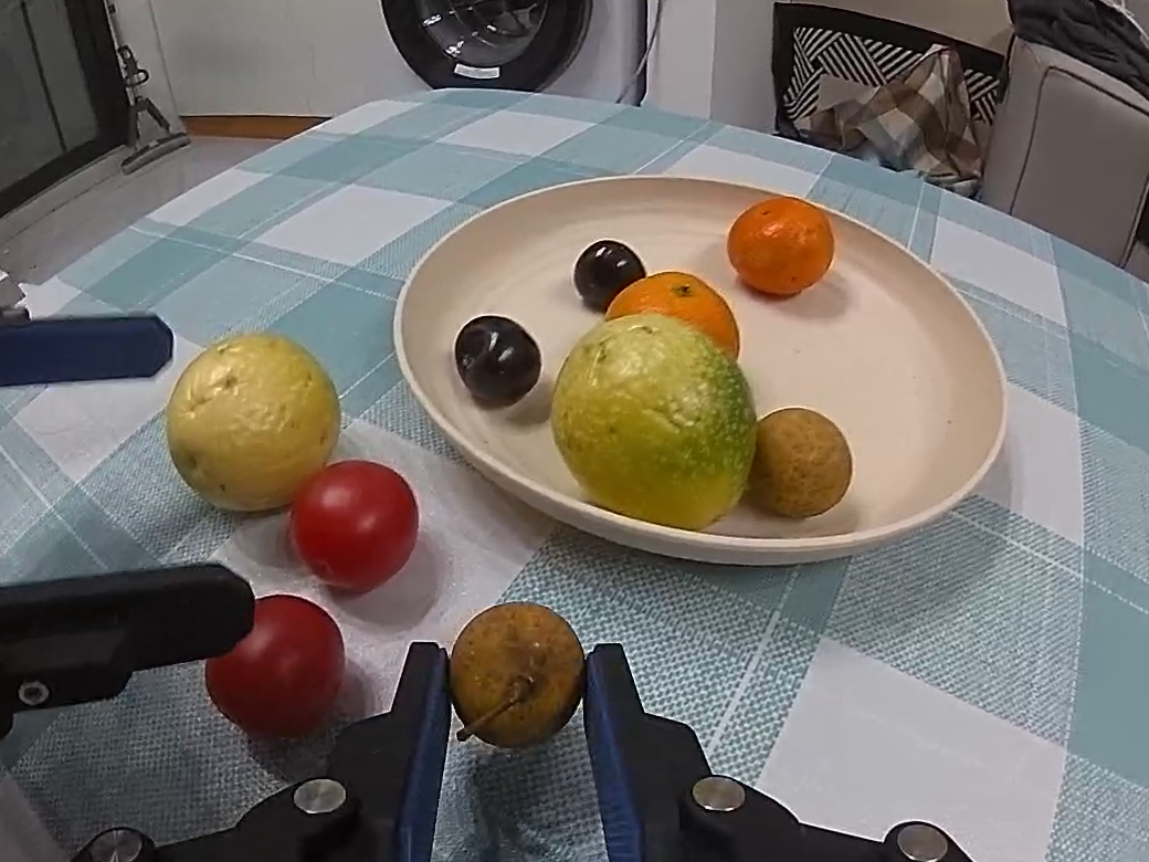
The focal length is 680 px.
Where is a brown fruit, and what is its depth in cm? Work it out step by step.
Pixel: (515, 658)
Endpoints: (517, 603), (517, 747)
Size in pixels = 747 − 603 = 144 px
True size ≈ 2.5 cm
Depth = focal length × true size ÷ size in pixels = 680 × 2.5 ÷ 144 = 11.8 cm
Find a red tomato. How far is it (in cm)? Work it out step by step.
Pixel: (356, 518)
Endpoints: (354, 461), (354, 590)
Size in pixels = 590 − 461 = 129 px
True size ≈ 3.1 cm
Depth = focal length × true size ÷ size in pixels = 680 × 3.1 ÷ 129 = 16.3 cm
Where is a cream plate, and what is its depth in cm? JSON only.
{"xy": [883, 348], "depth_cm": 21.3}
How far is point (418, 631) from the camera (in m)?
0.16
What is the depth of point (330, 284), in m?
0.27
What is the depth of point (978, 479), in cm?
14.1
